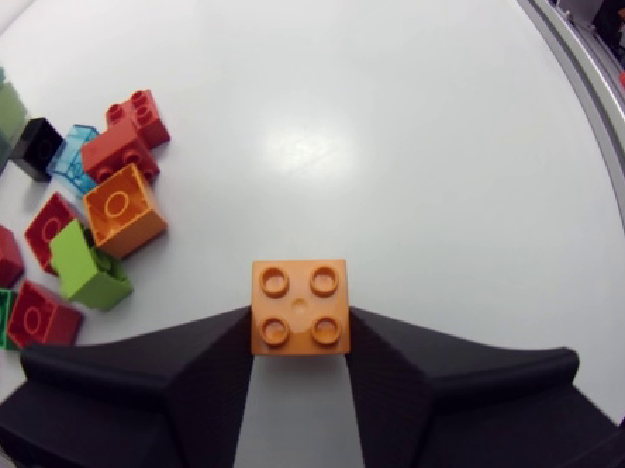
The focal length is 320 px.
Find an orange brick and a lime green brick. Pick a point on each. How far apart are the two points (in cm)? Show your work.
Orange brick: at (299, 293), depth ≈ 10.1 cm
Lime green brick: at (95, 283), depth ≈ 11.0 cm
Difference in the image plane ≈ 8.3 cm
Depth difference = 11.0 - 10.1 = 0.9 cm
Distance = √(difference in the image plane² + depth difference²) = √(8.3² + 0.9²) = 8.3 cm
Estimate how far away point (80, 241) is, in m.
0.112
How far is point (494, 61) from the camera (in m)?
0.197
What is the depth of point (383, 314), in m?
0.129
